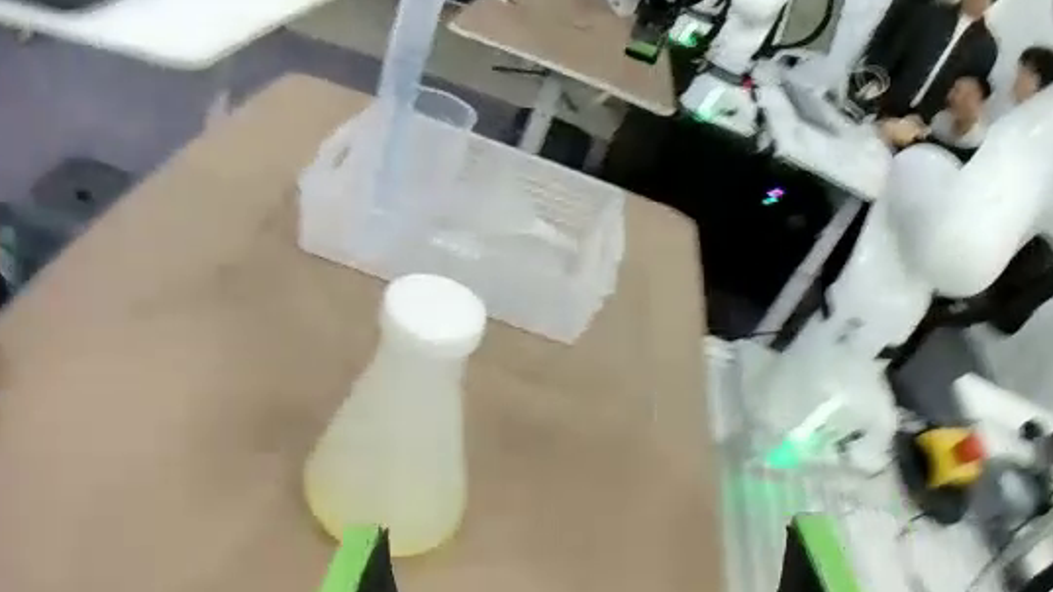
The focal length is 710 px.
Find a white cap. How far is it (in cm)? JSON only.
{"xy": [430, 312], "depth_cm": 34.6}
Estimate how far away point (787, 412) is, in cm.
85.9
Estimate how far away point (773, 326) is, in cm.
210.6
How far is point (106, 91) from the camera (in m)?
2.144
